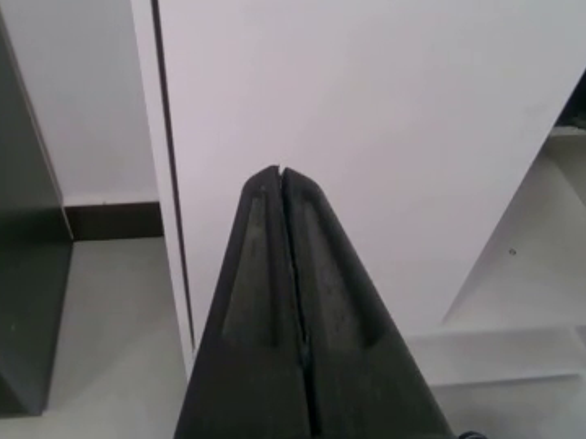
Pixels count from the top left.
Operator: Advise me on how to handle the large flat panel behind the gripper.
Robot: Touch it gently and avoid scraping it with the fingertips, since its smooth surface could get scratched.
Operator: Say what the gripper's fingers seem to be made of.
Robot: They seem to be made of black plastic or rubber.
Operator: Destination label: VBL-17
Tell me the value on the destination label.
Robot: The destination label is VBL-17.
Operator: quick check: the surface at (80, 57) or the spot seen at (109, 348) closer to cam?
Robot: Of the spot seen at (109, 348) and the surface at (80, 57), the one nearer the lens is the surface at (80, 57).
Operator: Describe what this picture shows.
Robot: A pair of dark, tapered gripper fingers held together points at a large plain white panel, with a dark upright surface on the left and a white shelf-like recess on the right.
